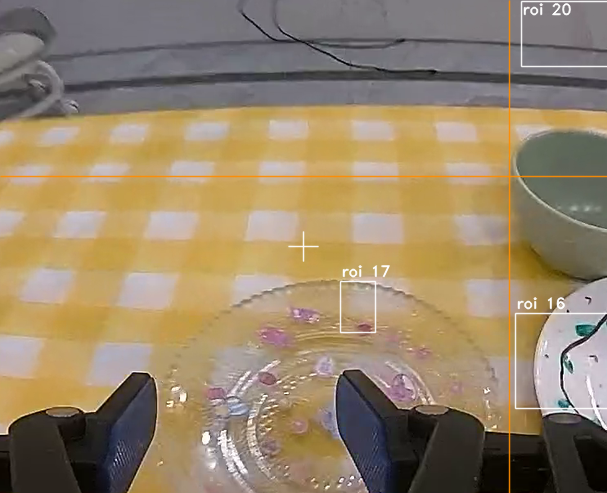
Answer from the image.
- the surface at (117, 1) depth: 59 inches
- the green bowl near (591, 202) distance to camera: 13 inches
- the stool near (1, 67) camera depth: 47 inches
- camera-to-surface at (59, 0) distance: 59 inches
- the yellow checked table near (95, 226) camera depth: 14 inches
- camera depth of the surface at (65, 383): 11 inches
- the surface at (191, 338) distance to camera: 12 inches
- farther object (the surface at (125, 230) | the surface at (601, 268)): The surface at (125, 230)
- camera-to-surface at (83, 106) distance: 54 inches
